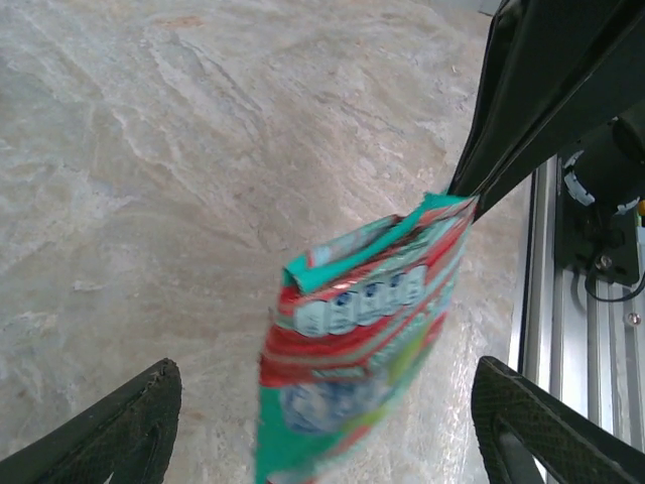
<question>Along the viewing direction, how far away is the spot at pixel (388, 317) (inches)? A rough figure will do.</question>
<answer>4</answer>
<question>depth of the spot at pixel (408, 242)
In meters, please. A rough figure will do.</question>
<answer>0.11</answer>
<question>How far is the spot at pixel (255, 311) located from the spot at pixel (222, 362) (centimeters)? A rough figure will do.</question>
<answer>4</answer>
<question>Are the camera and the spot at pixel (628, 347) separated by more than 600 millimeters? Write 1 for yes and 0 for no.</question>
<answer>0</answer>
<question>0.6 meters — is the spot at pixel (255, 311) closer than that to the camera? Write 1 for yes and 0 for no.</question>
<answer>1</answer>
